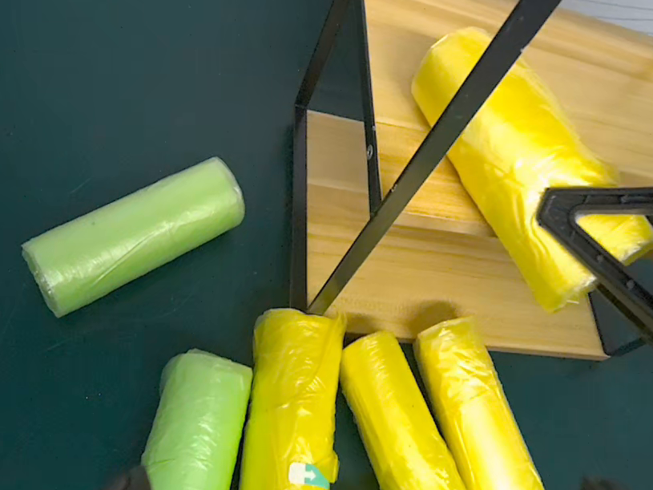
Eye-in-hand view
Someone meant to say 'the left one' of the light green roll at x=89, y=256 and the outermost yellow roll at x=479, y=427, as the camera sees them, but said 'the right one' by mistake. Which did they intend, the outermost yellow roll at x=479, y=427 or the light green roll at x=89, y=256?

the light green roll

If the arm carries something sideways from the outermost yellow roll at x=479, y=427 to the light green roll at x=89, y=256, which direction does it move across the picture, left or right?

left

